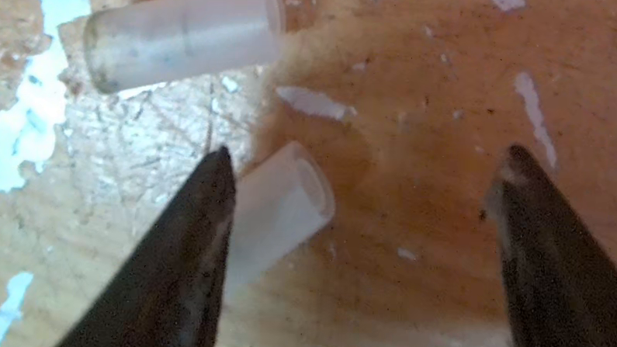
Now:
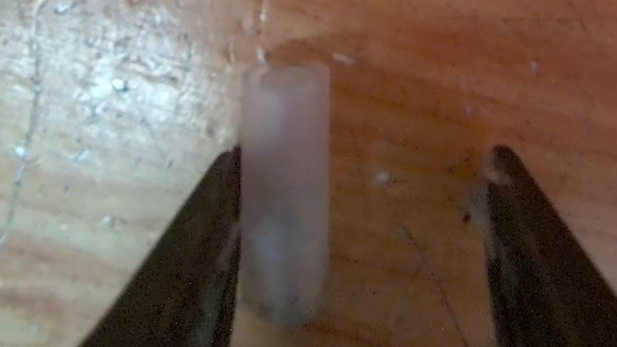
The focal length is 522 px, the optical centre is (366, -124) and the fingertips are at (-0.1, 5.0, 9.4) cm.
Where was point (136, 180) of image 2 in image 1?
out of view
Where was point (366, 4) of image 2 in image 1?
[429, 204]
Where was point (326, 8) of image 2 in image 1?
[392, 207]
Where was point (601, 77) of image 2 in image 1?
out of view
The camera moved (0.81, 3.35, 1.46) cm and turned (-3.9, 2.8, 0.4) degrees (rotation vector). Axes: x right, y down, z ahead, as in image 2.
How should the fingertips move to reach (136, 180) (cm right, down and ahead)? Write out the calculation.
In image 1: out of view, so can't triangulate
Depth ~ 9.8 cm
Right of the camera ~ -4.3 cm
Down from the camera ~ 5.3 cm
Offset = (right, down, depth) - fingertips = (-4.3, 5.3, 9.8) - (-0.1, 5.0, 9.4) = (-4.2, 0.3, 0.4) cm
Between the fingers? maybe
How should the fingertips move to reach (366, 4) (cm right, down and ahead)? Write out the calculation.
In image 1: (429, 204)
Lens distortion: small, but non-square pixels can throw off triangulation
Depth ~ 9.9 cm
Right of the camera = (x - centre x) * depth / focal length = (366 - 366) * 9.9 / 522 = 0.0 cm
Down from the camera = (y - centre y) * depth / focal length = (4 - (-124)) * 9.9 / 522 = 2.4 cm
Offset = (right, down, depth) - fingertips = (0.0, 2.4, 9.9) - (-0.1, 5.0, 9.4) = (0.1, -2.6, 0.5) cm
Between the fingers? no
